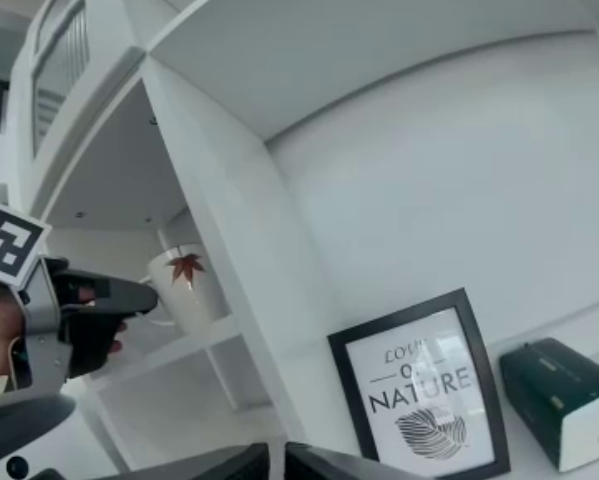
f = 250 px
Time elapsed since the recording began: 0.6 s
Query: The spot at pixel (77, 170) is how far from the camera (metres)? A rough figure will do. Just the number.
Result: 0.24
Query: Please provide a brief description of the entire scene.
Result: The photograph shows a tilted view of white shelving that holds a white mug decorated with a red leaf, a black-framed print and a dark green object resembling a book. Part of a hand-held gripper with a black-and-white square marker is visible on the left, and dark gripper tips appear at the bottom edge.
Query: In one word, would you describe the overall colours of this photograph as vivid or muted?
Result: Muted
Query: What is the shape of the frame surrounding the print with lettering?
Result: Rectangular, with four straight sides
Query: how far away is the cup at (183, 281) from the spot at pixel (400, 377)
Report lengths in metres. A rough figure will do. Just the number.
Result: 0.25
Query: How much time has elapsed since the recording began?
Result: The elapsed time since the recording began is 0.6 seconds.
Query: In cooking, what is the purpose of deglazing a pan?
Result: To loosen browned bits for a sauce
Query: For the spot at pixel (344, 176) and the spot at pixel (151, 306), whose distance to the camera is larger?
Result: spot at pixel (344, 176)
